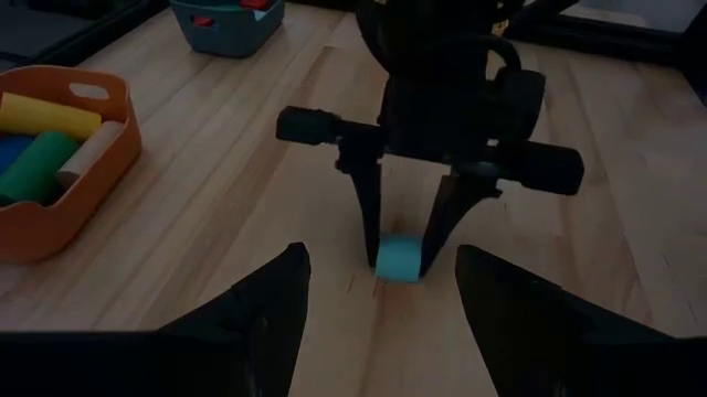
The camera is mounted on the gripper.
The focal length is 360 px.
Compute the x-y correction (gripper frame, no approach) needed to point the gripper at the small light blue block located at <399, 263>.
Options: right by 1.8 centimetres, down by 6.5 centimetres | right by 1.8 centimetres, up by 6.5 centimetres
right by 1.8 centimetres, down by 6.5 centimetres

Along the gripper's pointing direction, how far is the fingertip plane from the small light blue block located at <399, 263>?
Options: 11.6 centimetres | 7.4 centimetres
11.6 centimetres

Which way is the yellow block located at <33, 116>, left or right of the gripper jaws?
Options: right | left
left

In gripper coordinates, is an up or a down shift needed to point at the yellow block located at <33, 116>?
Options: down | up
up

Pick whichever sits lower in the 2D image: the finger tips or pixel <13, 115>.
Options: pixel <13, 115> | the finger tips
the finger tips

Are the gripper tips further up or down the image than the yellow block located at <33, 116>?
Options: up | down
down

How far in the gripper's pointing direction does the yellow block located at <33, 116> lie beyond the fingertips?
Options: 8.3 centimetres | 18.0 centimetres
18.0 centimetres

